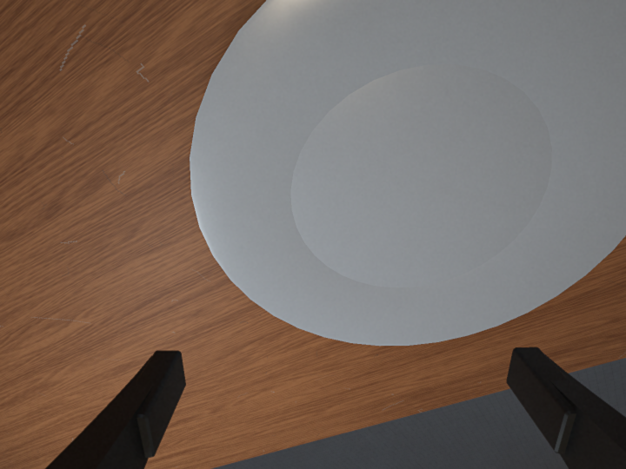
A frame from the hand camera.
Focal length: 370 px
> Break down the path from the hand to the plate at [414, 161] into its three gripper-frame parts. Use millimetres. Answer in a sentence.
Expressed in the hand's own frame, the displacement to the plate is 48 mm right, 43 mm up and 122 mm forward.
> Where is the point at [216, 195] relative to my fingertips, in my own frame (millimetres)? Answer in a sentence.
The three-part move needed to put the fingertips on the point at [216, 195] is 65 mm left, 23 mm up and 119 mm forward.
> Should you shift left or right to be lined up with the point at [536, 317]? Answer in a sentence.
To bring the tool in line with the point at [536, 317], nudge it right.
